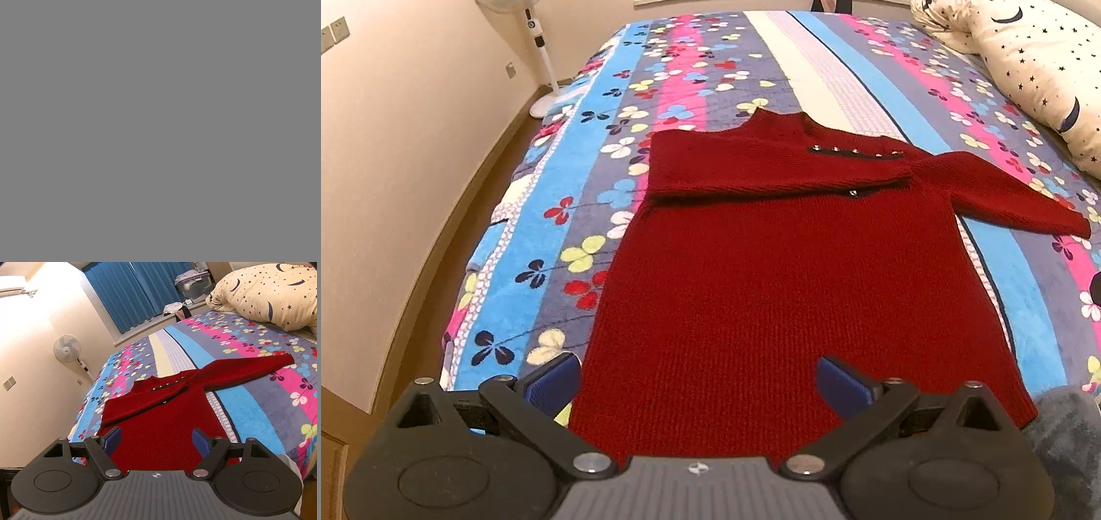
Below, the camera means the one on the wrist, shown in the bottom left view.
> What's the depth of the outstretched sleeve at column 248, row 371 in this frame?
Approx. 46.8 centimetres.
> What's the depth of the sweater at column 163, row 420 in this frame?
Approx. 48.8 centimetres.
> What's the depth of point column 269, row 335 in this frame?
Approx. 60.8 centimetres.
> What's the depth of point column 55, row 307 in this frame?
Approx. 160.5 centimetres.
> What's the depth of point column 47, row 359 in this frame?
Approx. 158.1 centimetres.
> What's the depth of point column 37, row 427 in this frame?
Approx. 113.1 centimetres.
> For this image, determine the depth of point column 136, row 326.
Approx. 257.6 centimetres.
